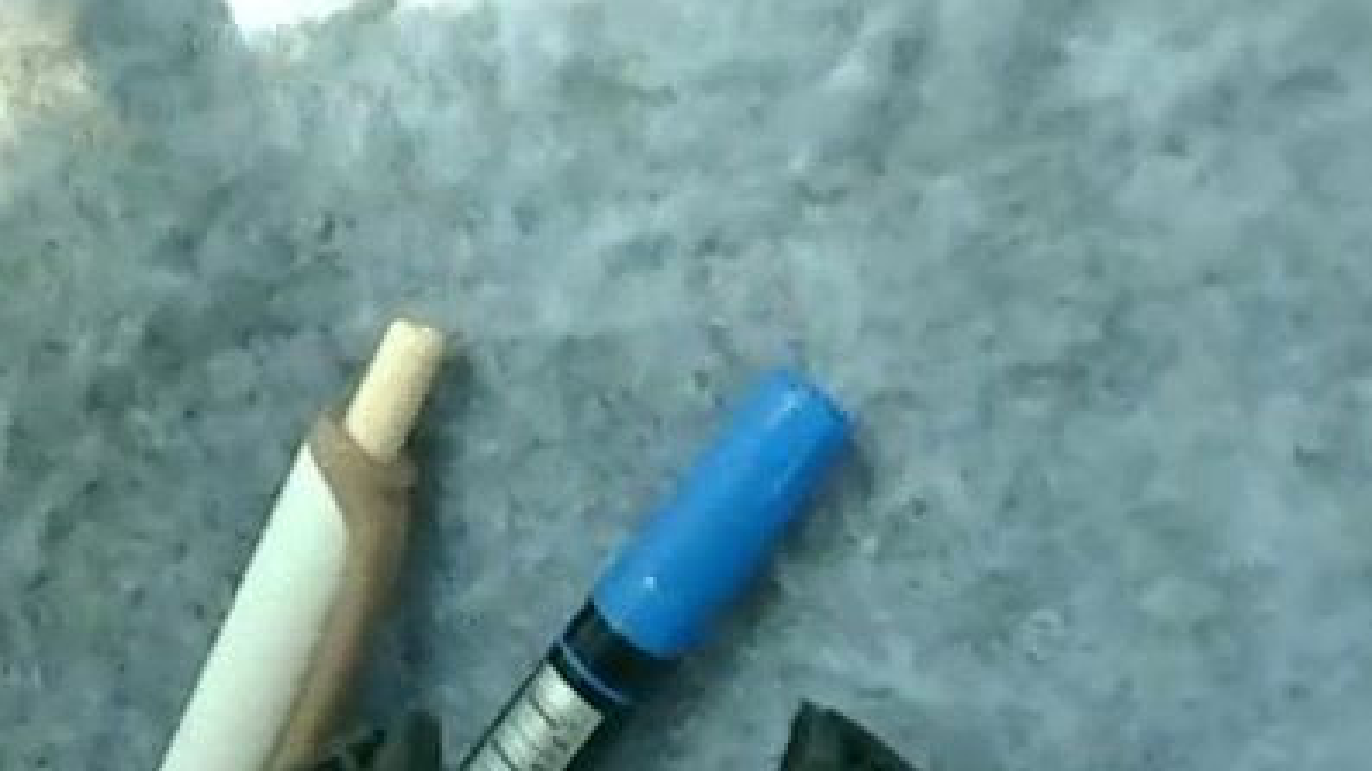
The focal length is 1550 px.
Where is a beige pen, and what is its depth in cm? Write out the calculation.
Location: (285, 644)
Endpoints: (235, 590), (365, 647)
Size in pixels = √((365 − 235)² + (647 − 590)²) = 142 px
True size ≈ 1.3 cm
Depth = focal length × true size ÷ size in pixels = 1550 × 1.3 ÷ 142 = 14.2 cm
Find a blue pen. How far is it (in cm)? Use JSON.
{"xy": [668, 568], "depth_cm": 13.1}
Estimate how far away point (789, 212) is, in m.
0.133
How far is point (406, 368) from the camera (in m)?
0.137
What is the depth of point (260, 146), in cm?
14.4
